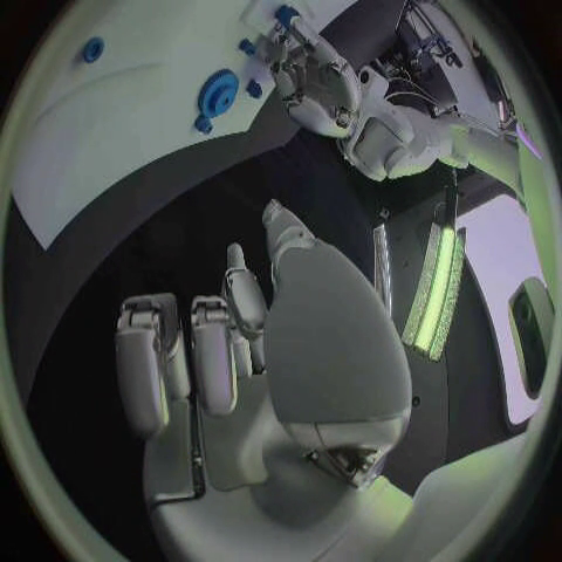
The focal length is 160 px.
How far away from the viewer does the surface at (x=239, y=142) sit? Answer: about 33.9 cm
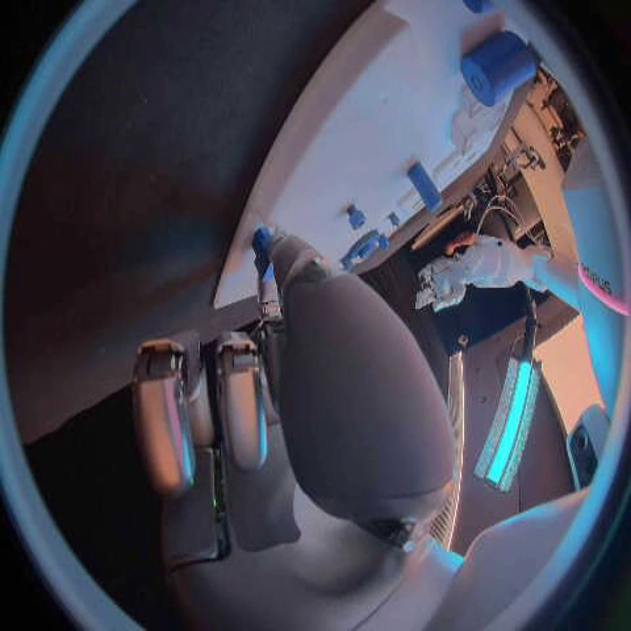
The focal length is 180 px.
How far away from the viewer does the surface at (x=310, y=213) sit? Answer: about 11.4 cm
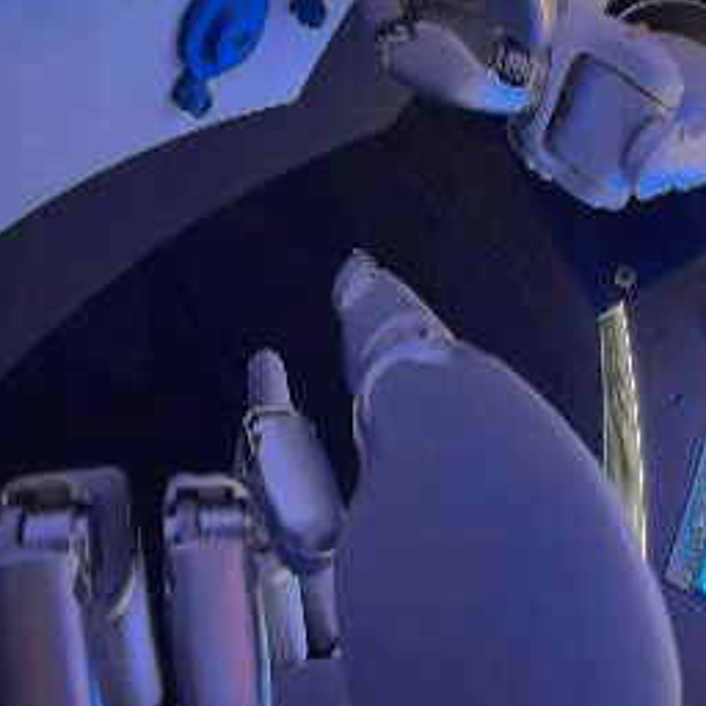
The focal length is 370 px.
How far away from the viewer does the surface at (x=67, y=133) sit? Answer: about 15.6 cm
